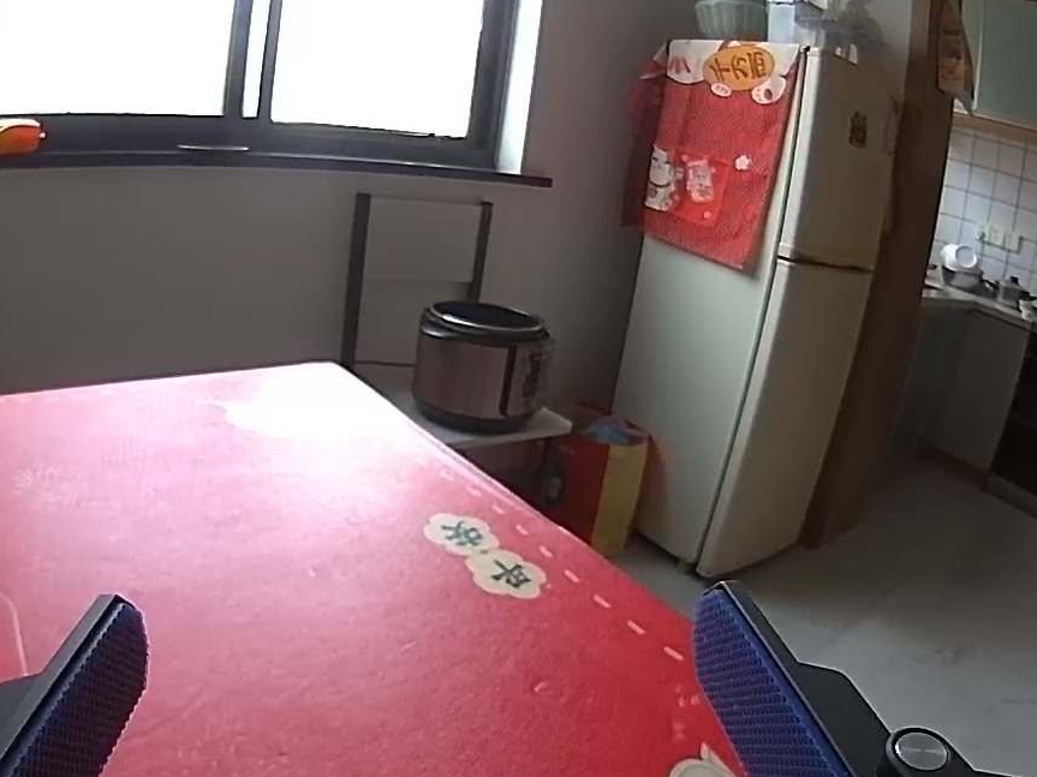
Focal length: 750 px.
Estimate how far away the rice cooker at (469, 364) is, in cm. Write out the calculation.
Real span: about 25.1 cm
Edge pixels: (416, 356), (542, 377)
Span in the image = sqrt((542 - 416)^2 + (377 - 356)^2) = 128 px
Distance = focal length * real span / span in the image = 750 * 25.1 / 128 = 147.1 cm
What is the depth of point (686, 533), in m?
1.822
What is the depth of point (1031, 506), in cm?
238.1
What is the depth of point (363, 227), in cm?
160.0
